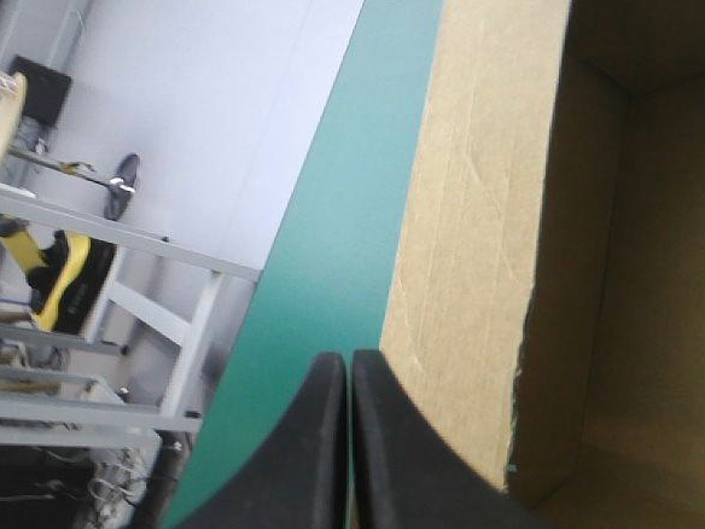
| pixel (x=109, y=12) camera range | 5.073 meters |
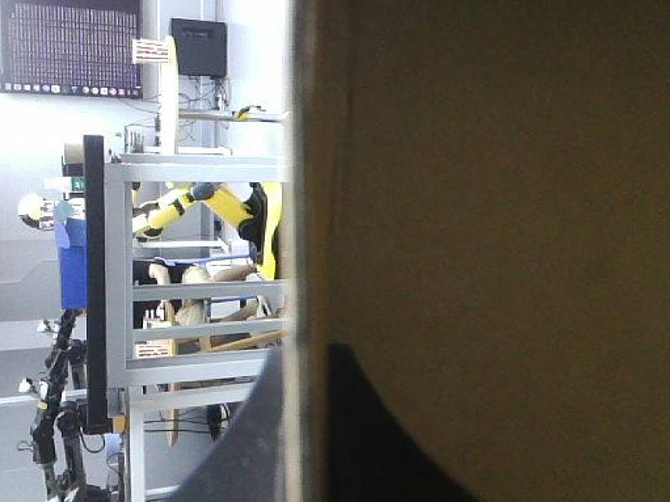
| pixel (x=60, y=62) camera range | 5.712 meters |
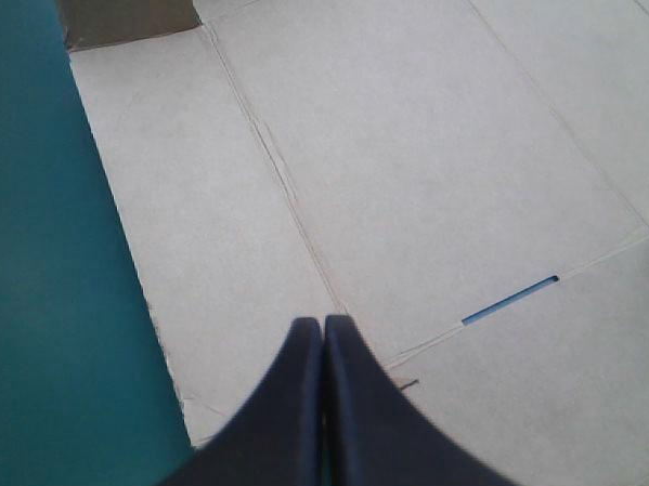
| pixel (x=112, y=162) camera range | 0.357 meters |
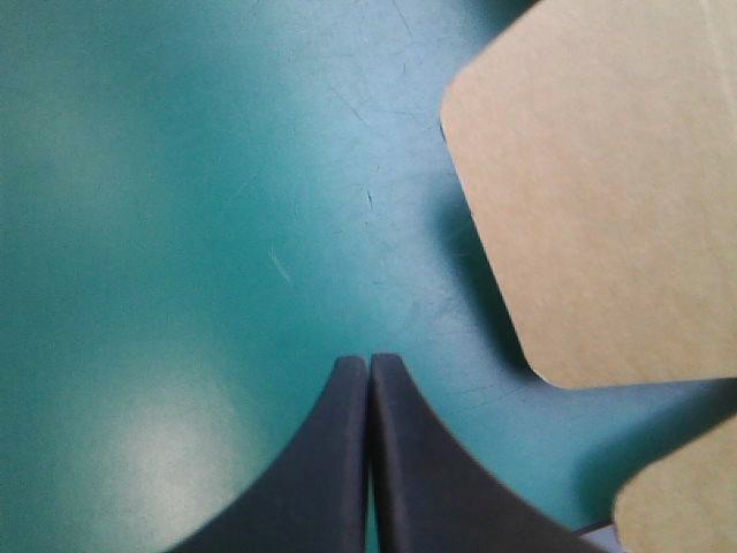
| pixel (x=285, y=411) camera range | 0.260 meters |
